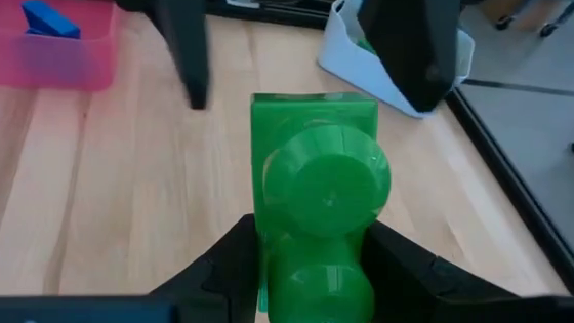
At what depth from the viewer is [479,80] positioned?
2.371 m

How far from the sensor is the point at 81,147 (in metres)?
0.301

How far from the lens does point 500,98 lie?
230.2cm

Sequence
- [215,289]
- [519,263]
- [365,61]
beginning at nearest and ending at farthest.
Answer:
[215,289] → [519,263] → [365,61]

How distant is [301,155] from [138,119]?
1.033 ft

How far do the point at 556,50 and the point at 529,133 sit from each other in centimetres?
154.3

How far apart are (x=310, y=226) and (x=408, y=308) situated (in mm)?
26

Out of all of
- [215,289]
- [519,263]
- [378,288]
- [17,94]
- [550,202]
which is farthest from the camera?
[550,202]

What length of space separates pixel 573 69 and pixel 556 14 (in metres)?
0.597

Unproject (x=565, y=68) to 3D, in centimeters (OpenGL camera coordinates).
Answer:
(235.3, 78.8, -290.5)

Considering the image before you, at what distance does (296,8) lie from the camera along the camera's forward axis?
526 millimetres

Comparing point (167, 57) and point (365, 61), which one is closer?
point (167, 57)

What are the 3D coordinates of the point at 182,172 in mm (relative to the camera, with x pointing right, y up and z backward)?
(-100, -11, -314)

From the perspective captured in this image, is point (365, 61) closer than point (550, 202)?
Yes

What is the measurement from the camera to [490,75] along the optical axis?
8.085ft

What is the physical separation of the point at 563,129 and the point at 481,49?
2.772 ft

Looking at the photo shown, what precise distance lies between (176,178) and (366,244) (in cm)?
25.3

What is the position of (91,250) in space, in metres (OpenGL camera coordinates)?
(-0.153, -0.070, -0.249)

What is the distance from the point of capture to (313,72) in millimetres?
469

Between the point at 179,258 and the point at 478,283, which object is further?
the point at 179,258

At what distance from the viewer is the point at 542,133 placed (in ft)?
7.142

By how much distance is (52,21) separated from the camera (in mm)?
341

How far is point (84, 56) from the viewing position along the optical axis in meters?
0.307
